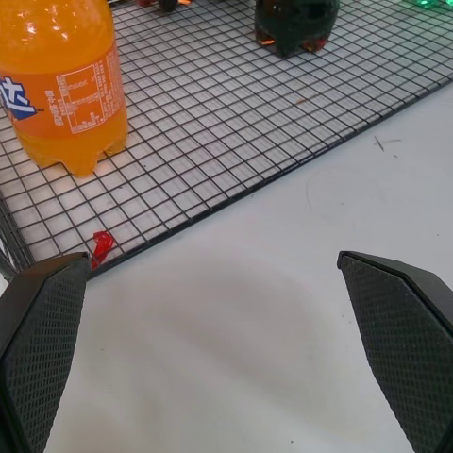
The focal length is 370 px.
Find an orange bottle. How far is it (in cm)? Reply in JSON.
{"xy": [49, 51], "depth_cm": 15.9}
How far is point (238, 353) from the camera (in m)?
0.15
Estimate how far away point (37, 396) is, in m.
0.07
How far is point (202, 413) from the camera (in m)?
0.14
